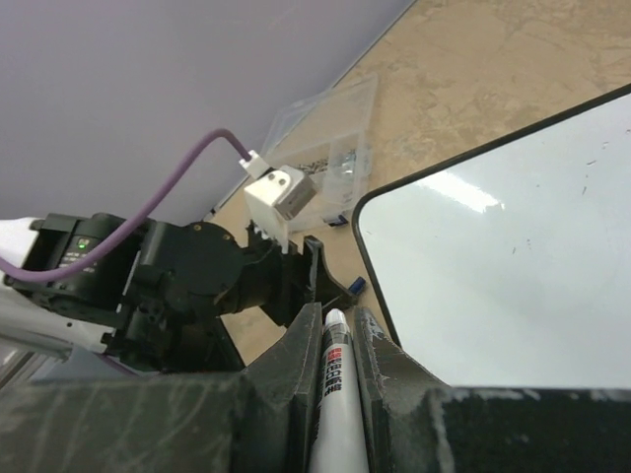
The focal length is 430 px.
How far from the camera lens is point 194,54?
0.676 metres

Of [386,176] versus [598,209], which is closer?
[598,209]

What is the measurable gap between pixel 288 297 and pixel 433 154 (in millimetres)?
286

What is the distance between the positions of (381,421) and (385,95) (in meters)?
0.650

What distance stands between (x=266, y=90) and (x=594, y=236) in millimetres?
623

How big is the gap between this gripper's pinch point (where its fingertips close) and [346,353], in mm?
39

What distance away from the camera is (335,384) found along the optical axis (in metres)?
0.094

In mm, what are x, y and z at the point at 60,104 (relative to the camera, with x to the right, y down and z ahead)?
(-359, -186, 629)

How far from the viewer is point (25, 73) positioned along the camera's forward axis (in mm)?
591

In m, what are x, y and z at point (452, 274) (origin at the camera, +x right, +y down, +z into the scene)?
(0.097, 0.027, 0.297)

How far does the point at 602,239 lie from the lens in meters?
0.253

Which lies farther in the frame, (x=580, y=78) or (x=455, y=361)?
(x=580, y=78)

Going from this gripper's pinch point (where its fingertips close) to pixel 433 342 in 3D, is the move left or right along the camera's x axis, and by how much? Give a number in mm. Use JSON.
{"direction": "right", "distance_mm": 78}

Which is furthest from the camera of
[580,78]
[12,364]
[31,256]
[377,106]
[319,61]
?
[12,364]

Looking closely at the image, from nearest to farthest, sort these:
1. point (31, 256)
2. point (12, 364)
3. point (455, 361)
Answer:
point (455, 361)
point (31, 256)
point (12, 364)

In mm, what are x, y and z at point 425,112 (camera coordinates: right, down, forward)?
(155, -174, 596)

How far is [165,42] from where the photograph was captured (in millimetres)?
649

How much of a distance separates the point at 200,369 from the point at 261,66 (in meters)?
0.494

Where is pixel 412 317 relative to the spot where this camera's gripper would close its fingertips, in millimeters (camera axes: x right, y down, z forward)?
(63, 32, 165)

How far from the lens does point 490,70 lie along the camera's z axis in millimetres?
564

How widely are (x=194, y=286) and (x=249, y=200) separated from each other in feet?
0.391

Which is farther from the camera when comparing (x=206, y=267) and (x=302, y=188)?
(x=302, y=188)

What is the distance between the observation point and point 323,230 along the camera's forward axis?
1.970ft

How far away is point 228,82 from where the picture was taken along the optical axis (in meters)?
0.722

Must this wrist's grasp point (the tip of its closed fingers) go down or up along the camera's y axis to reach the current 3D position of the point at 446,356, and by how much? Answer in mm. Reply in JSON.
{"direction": "down", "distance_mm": 59}

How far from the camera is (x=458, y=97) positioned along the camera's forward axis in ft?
1.882

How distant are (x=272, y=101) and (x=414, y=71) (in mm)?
262
